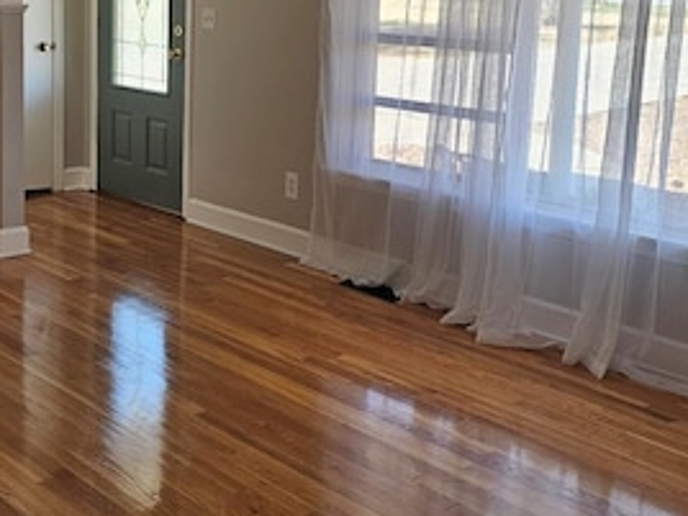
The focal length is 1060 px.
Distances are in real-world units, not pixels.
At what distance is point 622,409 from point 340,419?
100 cm

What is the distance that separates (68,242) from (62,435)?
2.35 metres

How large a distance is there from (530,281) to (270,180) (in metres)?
1.68

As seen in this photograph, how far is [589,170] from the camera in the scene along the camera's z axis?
415 centimetres

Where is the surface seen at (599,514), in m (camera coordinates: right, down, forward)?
(0.70, 0.70, 3.11)

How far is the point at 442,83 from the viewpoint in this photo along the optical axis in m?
4.50

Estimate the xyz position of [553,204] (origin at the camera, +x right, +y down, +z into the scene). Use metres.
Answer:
(0.83, -0.22, 4.29)

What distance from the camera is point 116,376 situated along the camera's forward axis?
3835 mm

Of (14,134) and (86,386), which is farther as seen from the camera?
(14,134)

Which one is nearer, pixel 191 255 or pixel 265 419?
pixel 265 419

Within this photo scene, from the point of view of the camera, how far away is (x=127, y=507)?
2.97 metres

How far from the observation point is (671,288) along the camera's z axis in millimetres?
4015

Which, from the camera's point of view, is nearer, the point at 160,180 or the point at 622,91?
the point at 622,91

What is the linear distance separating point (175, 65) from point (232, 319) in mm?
2125

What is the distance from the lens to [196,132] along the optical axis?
596cm

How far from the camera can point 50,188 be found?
666cm

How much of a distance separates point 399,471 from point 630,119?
62.4 inches

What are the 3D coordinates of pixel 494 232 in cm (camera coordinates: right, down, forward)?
(61, -11, 443)

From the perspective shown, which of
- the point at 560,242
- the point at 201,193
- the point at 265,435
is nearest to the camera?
the point at 265,435

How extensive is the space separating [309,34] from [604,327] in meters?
2.05

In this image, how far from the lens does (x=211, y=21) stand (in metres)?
5.70

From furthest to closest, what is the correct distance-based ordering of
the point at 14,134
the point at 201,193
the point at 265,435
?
1. the point at 201,193
2. the point at 14,134
3. the point at 265,435

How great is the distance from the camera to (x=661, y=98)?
12.6ft
